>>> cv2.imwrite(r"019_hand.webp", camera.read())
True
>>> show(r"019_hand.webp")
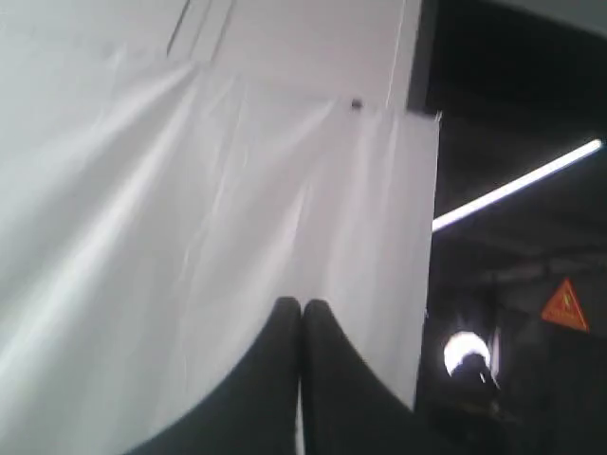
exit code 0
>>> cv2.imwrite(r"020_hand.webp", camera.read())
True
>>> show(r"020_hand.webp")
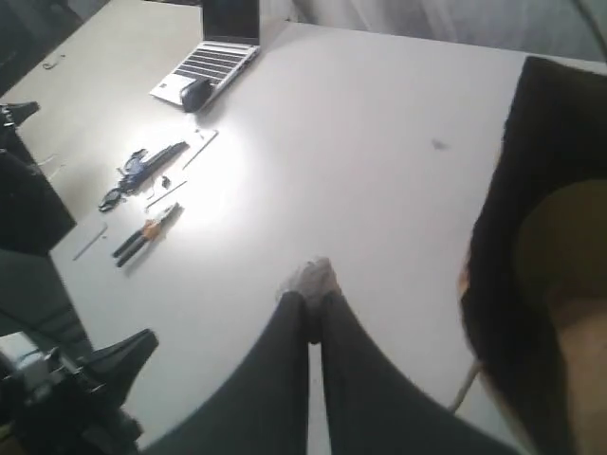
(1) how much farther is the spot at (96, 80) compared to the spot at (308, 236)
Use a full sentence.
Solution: The depth offset of the spot at (96, 80) relative to the spot at (308, 236) is 82.1 centimetres.
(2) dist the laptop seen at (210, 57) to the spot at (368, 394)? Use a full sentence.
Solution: The distance from the laptop seen at (210, 57) to the spot at (368, 394) is 119.8 centimetres.
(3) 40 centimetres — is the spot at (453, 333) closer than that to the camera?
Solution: Nope
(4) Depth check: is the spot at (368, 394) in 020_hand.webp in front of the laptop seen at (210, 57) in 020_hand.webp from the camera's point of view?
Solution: Yep
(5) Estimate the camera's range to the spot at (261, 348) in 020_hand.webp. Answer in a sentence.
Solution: The camera's distance to the spot at (261, 348) in 020_hand.webp comes out to 8.9 centimetres.
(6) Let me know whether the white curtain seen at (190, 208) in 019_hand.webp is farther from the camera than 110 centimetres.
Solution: Nope
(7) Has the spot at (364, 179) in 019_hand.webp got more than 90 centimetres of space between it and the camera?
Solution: Nope
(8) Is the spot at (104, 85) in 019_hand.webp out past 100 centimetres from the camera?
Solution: Nope
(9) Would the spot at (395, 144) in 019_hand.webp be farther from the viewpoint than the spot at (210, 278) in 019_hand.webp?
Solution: Yep
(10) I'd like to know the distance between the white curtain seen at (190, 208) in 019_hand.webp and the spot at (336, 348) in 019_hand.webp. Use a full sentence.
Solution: The 3D distance between the white curtain seen at (190, 208) in 019_hand.webp and the spot at (336, 348) in 019_hand.webp comes to 41.7 centimetres.
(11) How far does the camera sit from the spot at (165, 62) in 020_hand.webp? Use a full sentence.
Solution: The spot at (165, 62) in 020_hand.webp lies at roughly 131.9 centimetres from the camera.
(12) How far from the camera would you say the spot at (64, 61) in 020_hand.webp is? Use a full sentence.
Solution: The spot at (64, 61) in 020_hand.webp appears at a camera distance of 178.5 centimetres.
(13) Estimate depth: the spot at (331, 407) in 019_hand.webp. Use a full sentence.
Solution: Seen from the camera, the spot at (331, 407) in 019_hand.webp lies at a depth of 7.1 centimetres.
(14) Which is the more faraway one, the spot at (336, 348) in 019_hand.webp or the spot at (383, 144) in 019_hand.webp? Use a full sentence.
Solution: Of the spot at (336, 348) in 019_hand.webp and the spot at (383, 144) in 019_hand.webp, the one with the larger depth is the spot at (383, 144) in 019_hand.webp.
